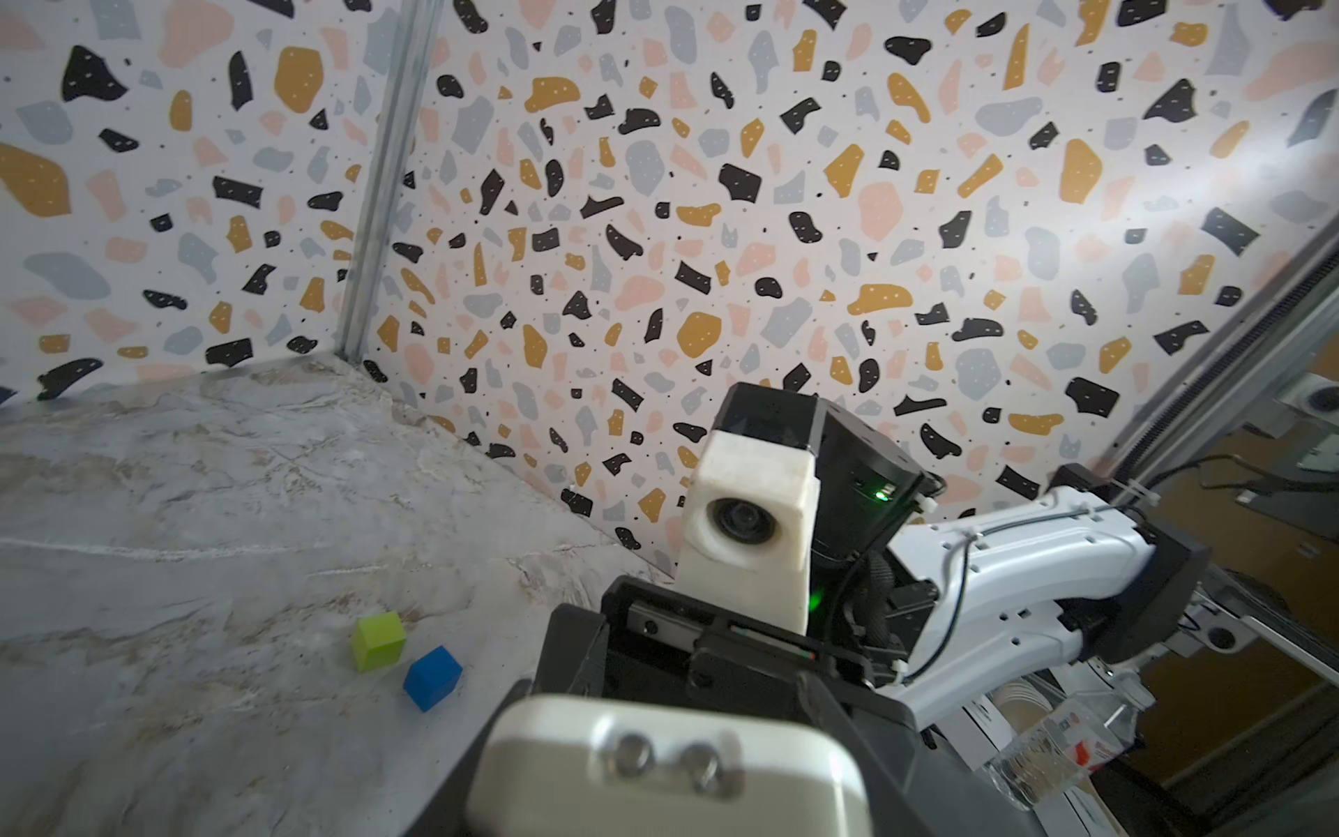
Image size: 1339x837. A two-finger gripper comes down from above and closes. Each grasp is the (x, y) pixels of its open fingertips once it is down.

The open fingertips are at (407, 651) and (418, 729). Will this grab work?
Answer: No

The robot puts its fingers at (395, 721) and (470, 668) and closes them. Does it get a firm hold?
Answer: Yes

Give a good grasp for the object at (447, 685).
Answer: [[423, 649], [429, 727]]

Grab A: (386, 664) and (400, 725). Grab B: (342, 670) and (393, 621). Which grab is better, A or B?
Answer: B

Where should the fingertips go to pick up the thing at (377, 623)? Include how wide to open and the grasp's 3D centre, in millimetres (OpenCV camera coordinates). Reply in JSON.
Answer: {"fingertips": [[340, 658], [408, 640]], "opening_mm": 53, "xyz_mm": [-245, 168, 405]}

